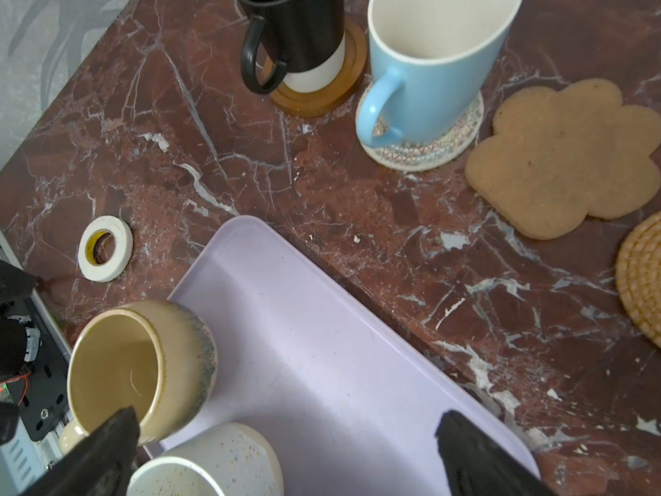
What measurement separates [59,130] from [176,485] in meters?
0.46

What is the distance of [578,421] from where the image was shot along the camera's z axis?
0.23 metres

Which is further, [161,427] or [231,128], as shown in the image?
[231,128]

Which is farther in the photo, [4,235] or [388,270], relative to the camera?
[4,235]

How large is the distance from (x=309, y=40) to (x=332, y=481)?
334 mm

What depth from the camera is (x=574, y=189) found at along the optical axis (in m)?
0.26

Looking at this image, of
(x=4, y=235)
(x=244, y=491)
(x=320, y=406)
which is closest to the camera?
(x=244, y=491)

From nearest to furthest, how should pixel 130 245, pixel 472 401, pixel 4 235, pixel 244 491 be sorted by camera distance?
pixel 244 491
pixel 472 401
pixel 130 245
pixel 4 235

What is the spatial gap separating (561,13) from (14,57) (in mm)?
674

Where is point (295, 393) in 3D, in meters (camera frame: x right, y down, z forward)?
(-0.032, 0.117, 0.258)

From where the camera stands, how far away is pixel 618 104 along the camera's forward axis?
0.883ft

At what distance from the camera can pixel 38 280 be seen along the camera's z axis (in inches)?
13.08

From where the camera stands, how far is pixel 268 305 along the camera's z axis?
27.8 cm

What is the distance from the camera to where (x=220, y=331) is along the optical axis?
0.918 ft

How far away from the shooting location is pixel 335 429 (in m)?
0.25

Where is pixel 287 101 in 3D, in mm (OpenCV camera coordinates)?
(-47, -142, 313)

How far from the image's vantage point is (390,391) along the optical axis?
249mm

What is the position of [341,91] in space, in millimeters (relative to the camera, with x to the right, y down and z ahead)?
(8, -145, 306)

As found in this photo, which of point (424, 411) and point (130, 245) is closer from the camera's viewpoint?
point (424, 411)

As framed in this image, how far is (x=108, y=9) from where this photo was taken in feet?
1.46

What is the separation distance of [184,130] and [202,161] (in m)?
0.05

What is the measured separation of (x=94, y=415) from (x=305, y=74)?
0.32 metres

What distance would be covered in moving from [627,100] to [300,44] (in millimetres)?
259
